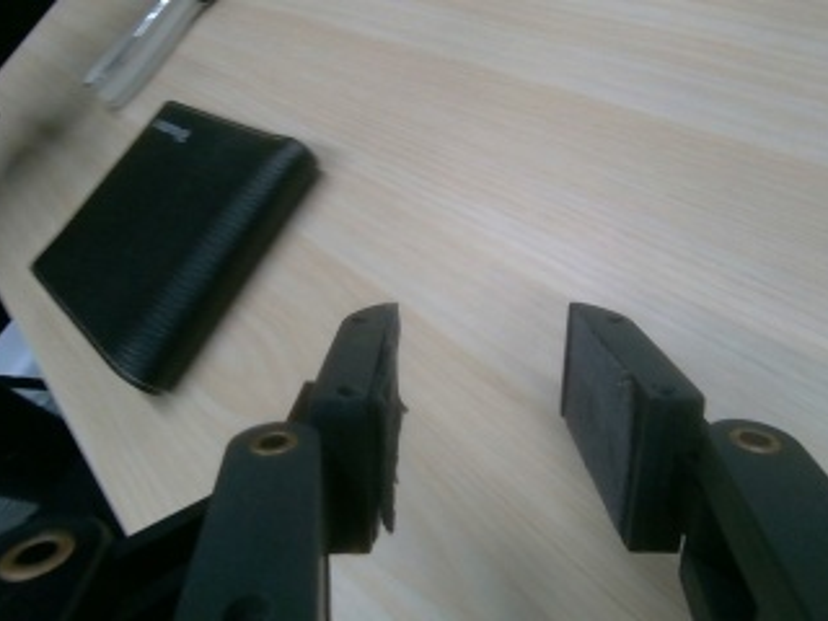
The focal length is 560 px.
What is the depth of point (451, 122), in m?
0.19
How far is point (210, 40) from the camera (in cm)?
28.9
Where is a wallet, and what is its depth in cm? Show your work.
Location: (179, 234)
Endpoints: (93, 342), (242, 124)
Apparent span = √((242 − 93)² + (342 − 124)²) = 264 px
Actual span ≈ 9.8 cm
Depth = focal length × actual span / apparent span = 560 × 9.8 / 264 = 20.8 cm
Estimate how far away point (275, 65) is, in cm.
25.2
